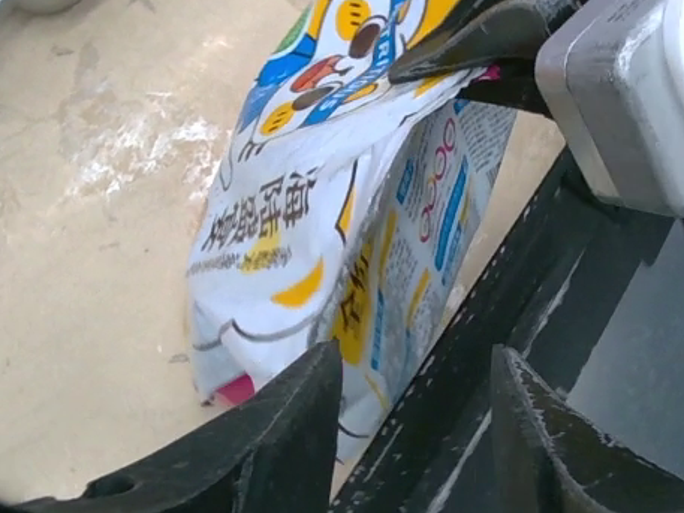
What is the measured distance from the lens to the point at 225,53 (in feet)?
1.700

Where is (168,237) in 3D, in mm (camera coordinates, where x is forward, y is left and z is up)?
(477, 119, 14)

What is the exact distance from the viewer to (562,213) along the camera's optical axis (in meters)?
0.537

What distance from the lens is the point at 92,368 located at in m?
0.448

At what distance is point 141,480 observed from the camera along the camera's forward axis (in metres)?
0.078

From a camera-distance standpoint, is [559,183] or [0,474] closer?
[0,474]

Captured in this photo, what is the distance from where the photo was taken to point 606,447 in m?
0.084

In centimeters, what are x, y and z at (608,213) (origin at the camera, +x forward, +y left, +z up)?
(54.2, -23.7, 3.9)

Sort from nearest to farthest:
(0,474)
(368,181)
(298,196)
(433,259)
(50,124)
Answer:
(368,181) → (298,196) → (433,259) → (0,474) → (50,124)

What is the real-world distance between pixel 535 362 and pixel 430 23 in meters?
0.307

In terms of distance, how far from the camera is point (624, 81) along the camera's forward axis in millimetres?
105

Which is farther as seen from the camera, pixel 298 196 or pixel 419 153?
pixel 419 153

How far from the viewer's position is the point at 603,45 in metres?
0.110

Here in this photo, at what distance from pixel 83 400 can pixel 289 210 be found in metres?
0.271

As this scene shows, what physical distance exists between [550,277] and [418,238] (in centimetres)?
24.0

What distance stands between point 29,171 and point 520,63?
1.240 feet

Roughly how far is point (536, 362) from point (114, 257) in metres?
0.319

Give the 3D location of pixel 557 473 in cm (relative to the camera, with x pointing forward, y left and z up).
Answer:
(7.5, -2.6, -2.6)

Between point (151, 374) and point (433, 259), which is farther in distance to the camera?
point (151, 374)

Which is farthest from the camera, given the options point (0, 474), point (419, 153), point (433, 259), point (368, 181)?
point (0, 474)

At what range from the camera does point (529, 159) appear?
21.60 inches

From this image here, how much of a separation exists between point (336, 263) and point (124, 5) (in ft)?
1.270

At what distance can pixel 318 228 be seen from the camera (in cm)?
22.4
